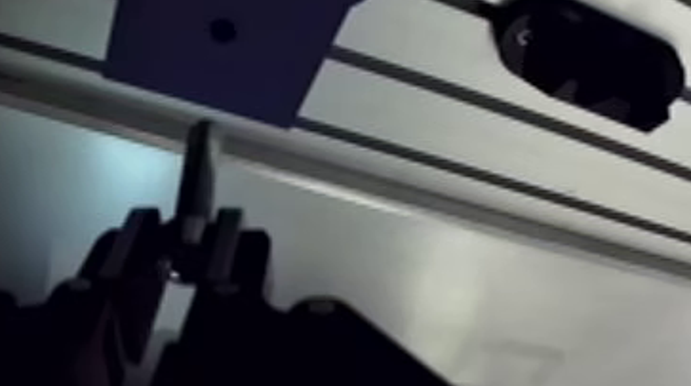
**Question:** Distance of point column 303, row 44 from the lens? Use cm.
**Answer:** 24.6 centimeters

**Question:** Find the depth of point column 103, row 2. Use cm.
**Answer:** 31.4 centimeters

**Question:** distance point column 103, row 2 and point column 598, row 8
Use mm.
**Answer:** 227 millimeters

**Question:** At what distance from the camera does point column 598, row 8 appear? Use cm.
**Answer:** 31.2 centimeters

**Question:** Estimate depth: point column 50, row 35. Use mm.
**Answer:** 327 millimeters

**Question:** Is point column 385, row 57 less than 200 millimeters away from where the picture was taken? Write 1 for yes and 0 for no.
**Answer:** 0

